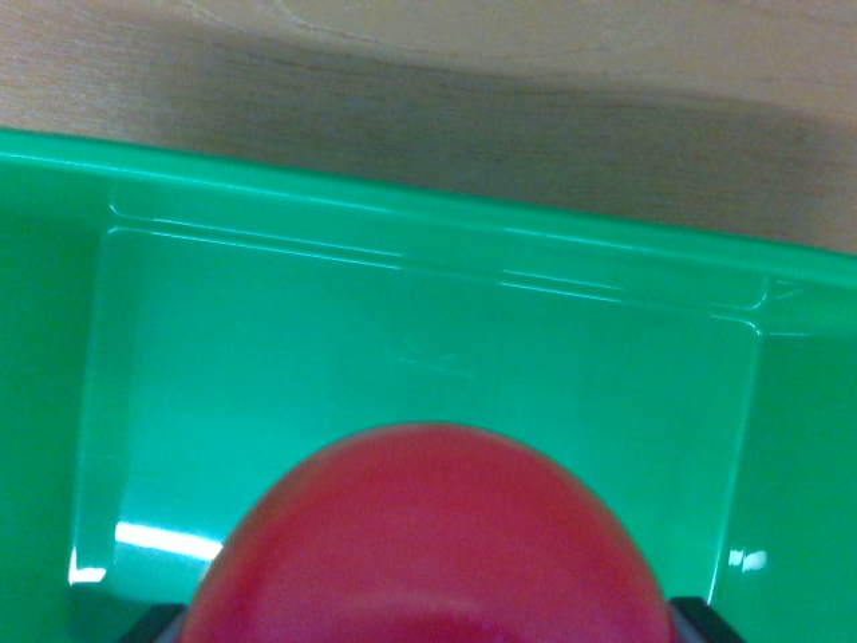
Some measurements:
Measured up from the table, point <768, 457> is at 2.6 cm.
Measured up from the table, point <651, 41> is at 0.0 cm.
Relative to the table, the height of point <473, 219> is 12.6 cm.
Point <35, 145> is 13.0 cm above the table.
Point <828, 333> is 5.5 cm above the table.
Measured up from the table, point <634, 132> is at 0.0 cm.
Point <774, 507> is 4.0 cm above the table.
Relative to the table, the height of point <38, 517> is 3.5 cm.
